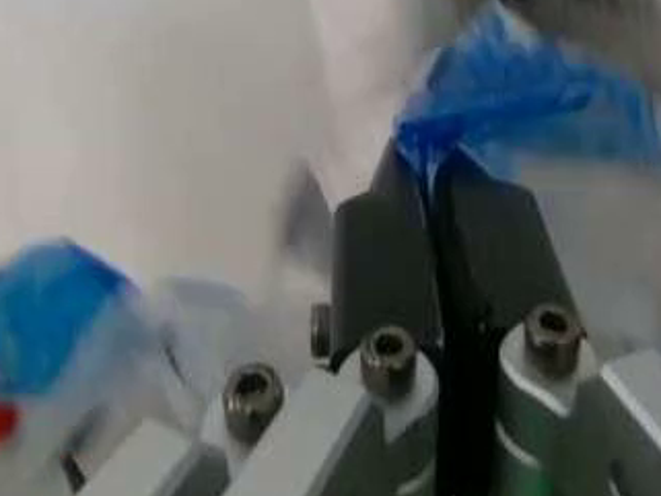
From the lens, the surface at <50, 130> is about 557 millimeters away.
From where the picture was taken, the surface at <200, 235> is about 546 millimeters away.
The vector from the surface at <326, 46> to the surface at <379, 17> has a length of 38 millimeters.
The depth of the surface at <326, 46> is 366 millimeters.
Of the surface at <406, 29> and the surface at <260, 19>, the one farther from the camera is the surface at <260, 19>.
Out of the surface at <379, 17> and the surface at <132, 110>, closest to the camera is the surface at <379, 17>.
